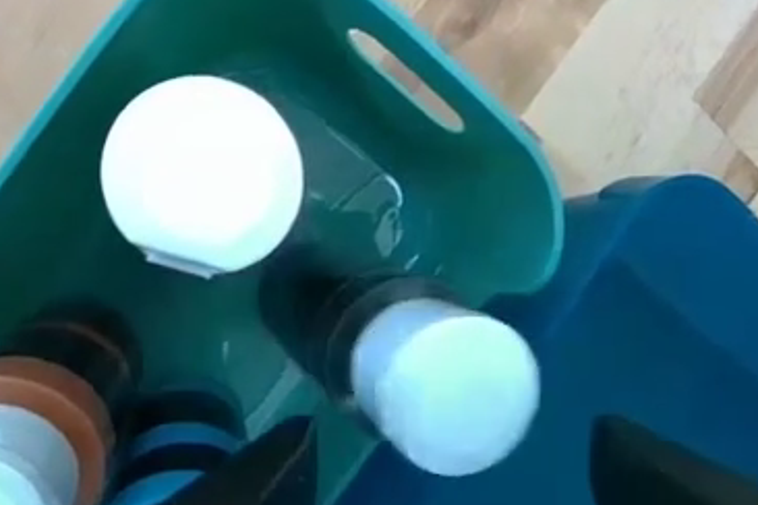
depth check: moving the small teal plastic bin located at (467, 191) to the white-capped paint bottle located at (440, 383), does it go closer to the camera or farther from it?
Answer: Closer
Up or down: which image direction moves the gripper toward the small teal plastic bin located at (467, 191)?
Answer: Up
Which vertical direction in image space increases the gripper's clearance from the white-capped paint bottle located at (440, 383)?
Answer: Down
